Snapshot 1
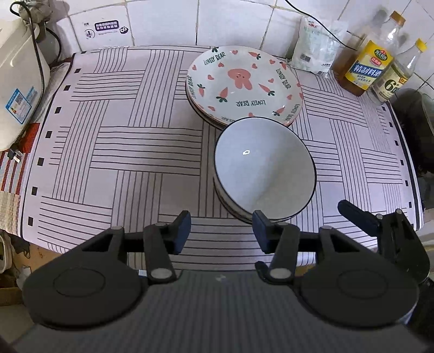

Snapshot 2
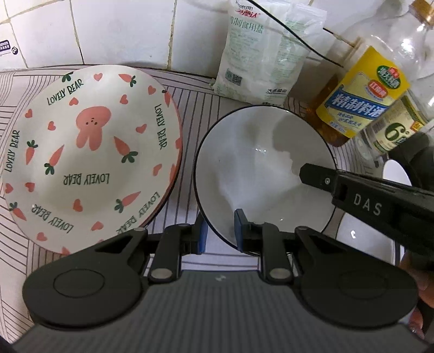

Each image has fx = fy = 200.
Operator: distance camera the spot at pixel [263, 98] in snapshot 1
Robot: 332 mm from the camera.
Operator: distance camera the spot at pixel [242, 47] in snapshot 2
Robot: It's about 185 mm away.
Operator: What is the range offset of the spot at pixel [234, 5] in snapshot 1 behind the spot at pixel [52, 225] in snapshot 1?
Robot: About 75 mm further away.
